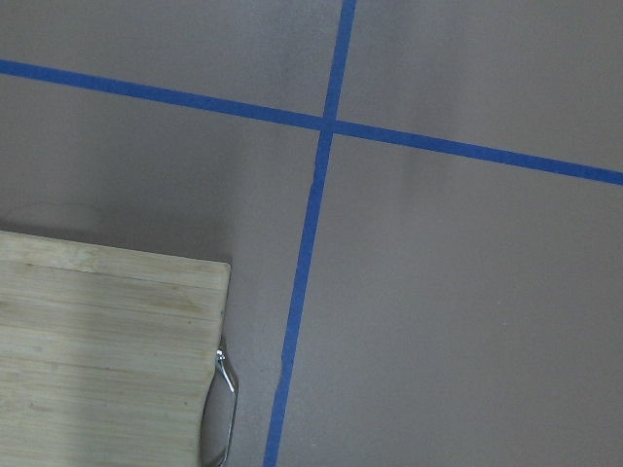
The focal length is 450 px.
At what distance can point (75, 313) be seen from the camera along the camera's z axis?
31.9 centimetres

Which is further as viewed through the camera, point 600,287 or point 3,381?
point 600,287

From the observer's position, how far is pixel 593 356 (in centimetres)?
36.4

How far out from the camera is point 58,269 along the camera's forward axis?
0.317 m

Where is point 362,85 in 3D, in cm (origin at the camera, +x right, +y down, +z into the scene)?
(3.8, -11.3, 34.5)

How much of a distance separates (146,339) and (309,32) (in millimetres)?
257

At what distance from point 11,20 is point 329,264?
0.295 meters

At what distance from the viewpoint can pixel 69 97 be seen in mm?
332

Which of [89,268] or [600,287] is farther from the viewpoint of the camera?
[600,287]

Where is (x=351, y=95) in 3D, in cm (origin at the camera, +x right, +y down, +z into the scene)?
(3.0, -10.5, 34.5)

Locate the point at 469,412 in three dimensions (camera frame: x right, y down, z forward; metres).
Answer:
(0.125, 0.144, 0.359)

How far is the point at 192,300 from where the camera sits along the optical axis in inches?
12.76

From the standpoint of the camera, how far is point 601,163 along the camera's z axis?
0.360 metres

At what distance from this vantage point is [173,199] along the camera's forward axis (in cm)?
33.9

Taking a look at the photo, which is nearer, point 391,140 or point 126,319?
point 126,319

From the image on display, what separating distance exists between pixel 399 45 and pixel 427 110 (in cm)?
5.4

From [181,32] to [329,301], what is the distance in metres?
0.231

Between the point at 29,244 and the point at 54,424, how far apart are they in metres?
0.131

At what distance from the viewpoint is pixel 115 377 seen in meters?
0.323

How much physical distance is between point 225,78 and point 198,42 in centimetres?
3.3

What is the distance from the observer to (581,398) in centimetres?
36.5
